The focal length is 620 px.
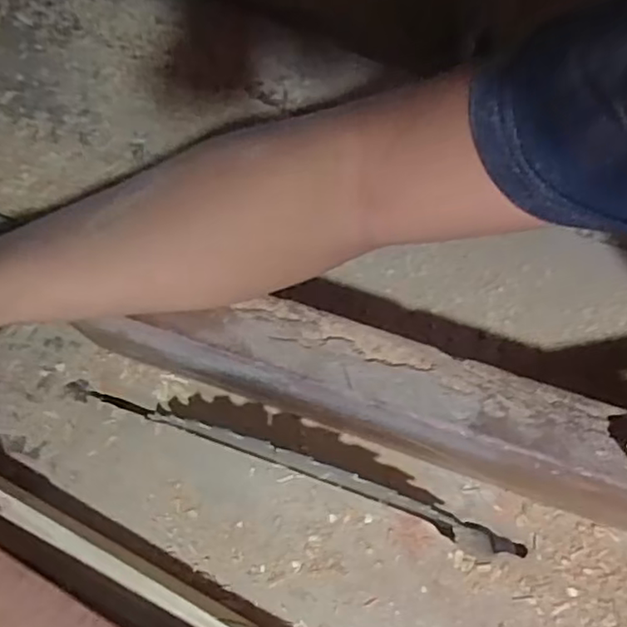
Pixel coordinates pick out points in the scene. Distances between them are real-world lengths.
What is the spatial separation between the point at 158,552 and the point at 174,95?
1.390ft

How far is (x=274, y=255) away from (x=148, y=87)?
1.220 ft

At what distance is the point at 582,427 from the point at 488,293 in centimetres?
20.4

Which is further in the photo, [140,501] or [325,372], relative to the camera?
[140,501]

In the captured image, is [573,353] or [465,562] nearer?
[465,562]

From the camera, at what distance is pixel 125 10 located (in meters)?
0.663

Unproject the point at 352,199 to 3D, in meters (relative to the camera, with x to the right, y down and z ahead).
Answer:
(0.020, -0.055, 0.323)

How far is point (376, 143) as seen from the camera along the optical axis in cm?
30.9

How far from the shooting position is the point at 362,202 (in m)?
0.323

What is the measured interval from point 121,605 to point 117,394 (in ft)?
0.575

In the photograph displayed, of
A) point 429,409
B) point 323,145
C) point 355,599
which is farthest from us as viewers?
point 355,599

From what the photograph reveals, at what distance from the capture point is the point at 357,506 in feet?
1.548

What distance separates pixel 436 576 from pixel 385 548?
43 millimetres

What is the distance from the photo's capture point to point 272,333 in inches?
14.81

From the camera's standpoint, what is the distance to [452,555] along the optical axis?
45.5 centimetres

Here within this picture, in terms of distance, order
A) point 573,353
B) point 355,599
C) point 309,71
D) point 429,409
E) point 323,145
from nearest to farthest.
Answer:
point 323,145
point 429,409
point 355,599
point 573,353
point 309,71

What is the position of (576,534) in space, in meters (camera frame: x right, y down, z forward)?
(0.202, 0.170, 0.457)

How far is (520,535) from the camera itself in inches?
18.10

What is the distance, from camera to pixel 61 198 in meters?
0.595

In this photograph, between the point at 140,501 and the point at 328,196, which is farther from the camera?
the point at 140,501

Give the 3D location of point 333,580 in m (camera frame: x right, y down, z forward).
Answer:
(0.015, 0.204, 0.451)

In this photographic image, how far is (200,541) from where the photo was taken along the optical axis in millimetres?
466

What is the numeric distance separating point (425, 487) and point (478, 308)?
6.27 inches
